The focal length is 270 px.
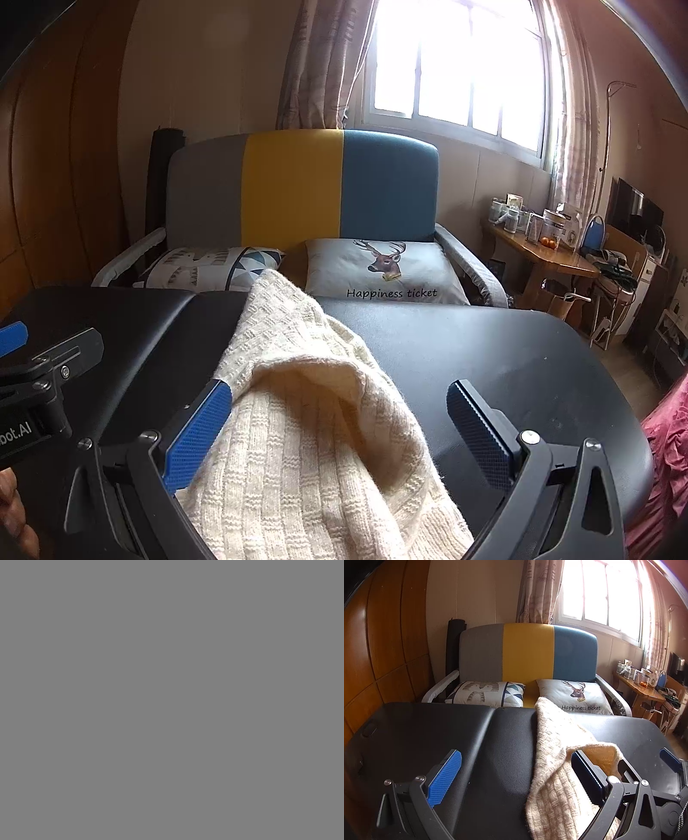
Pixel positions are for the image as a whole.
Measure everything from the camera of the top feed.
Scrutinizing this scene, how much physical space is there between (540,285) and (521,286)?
432mm

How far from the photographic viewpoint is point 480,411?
3.18 inches

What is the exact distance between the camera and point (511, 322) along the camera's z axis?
0.48 meters

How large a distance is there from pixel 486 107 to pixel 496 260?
86.3cm

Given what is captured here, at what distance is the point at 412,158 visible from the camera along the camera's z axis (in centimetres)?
88.3

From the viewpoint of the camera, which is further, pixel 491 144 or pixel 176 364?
pixel 491 144

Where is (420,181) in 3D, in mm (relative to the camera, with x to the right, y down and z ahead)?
(317, -450, 912)

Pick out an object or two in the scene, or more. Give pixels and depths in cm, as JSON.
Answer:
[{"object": "deer cushion", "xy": [382, 266], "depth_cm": 81.1}, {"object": "black table", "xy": [494, 344], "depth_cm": 42.2}]

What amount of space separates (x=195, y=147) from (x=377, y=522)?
123.7 centimetres

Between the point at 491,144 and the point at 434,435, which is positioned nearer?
the point at 434,435

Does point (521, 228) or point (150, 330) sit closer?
point (150, 330)

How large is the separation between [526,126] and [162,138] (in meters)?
1.93

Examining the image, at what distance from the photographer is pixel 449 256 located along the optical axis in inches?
34.59

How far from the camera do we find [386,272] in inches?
31.44

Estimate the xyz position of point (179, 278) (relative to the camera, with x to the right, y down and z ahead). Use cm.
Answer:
(-50.4, -6.6, 73.1)

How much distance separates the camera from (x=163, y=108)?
2.837 ft

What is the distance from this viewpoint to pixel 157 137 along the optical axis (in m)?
0.83

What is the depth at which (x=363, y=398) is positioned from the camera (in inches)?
8.24
